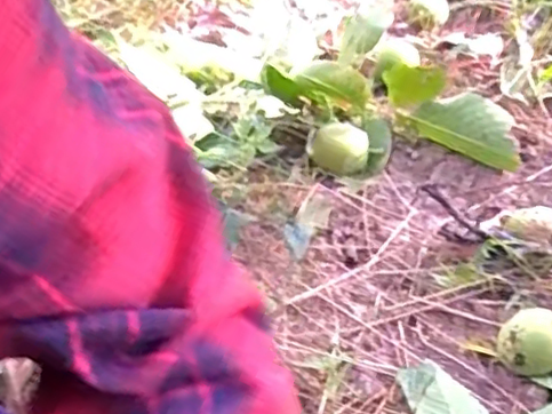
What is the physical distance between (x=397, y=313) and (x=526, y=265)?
116 millimetres

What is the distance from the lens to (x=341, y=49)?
2.910 feet

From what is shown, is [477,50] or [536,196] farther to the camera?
[477,50]

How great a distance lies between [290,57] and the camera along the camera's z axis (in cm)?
89.5

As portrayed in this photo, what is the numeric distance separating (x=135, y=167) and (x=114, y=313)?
5.1cm

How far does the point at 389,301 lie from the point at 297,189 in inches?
6.28

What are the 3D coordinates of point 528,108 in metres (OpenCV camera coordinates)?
(0.273, -0.108, 0.761)

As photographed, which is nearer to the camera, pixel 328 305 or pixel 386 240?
pixel 328 305

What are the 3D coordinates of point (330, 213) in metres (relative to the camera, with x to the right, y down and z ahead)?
(0.052, 0.006, 0.680)

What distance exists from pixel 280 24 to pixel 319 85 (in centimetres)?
25.6

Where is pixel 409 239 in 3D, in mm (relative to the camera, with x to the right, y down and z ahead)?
(123, 30, 660)

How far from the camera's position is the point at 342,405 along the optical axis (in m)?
0.516

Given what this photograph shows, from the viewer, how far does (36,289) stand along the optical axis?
238mm

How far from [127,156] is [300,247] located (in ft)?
1.320

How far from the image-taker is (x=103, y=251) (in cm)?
24.0

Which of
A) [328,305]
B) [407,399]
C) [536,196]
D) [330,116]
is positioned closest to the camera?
[407,399]

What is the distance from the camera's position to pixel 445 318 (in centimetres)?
58.4

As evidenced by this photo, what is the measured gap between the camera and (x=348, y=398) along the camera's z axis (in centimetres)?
51.9

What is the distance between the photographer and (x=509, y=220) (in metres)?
0.610

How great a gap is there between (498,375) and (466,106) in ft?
0.946

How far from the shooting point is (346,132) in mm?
749

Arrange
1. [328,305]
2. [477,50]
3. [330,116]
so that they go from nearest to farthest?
[328,305] < [330,116] < [477,50]

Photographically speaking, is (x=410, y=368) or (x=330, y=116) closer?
(x=410, y=368)
